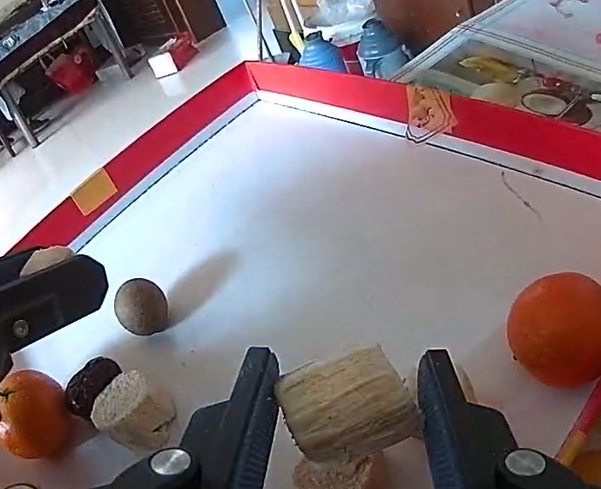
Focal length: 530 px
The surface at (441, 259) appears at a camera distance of 19.1 cm.
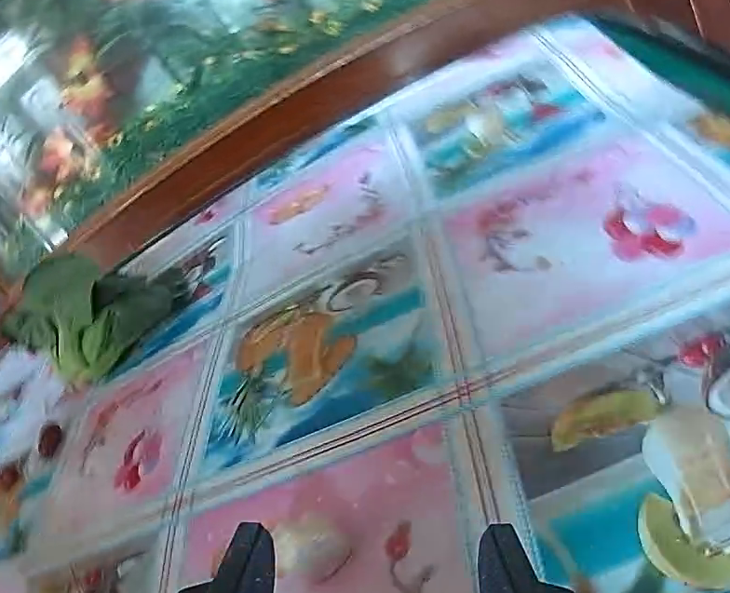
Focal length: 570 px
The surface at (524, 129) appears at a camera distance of 36.3 cm.
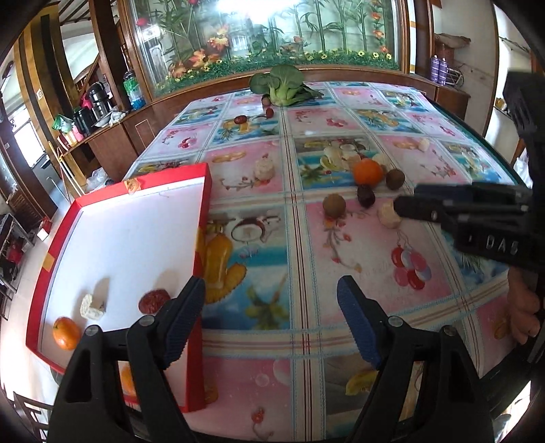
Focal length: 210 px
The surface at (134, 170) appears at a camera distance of 32.1 cm.
